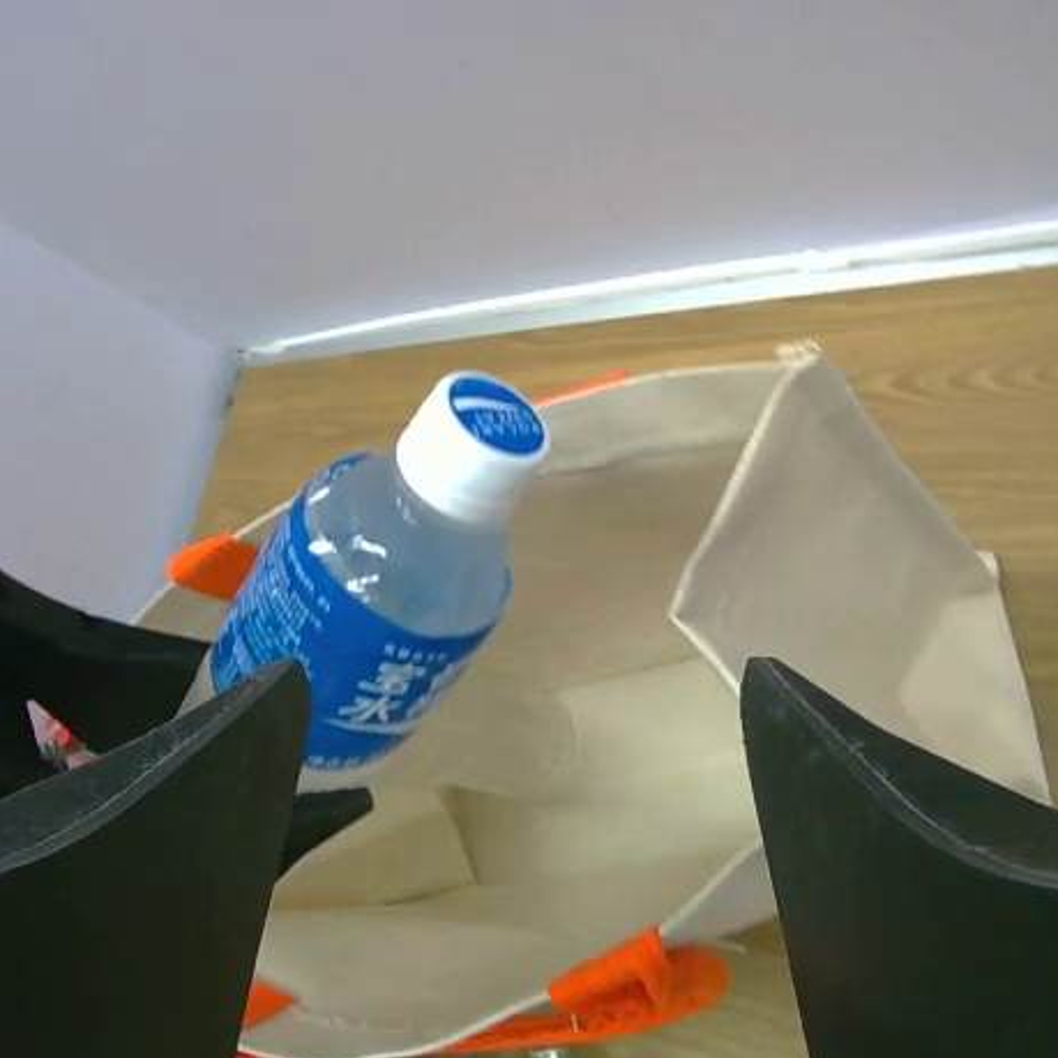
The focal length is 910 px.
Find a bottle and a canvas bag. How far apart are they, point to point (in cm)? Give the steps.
Bottle: at (379, 582), depth ≈ 21.1 cm
Canvas bag: at (471, 851), depth ≈ 54.0 cm
Offset across the image ≈ 17.0 cm
Depth offset = 54.0 - 21.1 = 32.9 cm
Distance = sqrt(offset across the image^2 + depth offset^2) = sqrt(17.0^2 + 32.9^2) = 37.0 cm
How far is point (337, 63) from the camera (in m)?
0.497
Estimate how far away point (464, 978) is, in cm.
34.3
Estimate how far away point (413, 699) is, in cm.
23.4
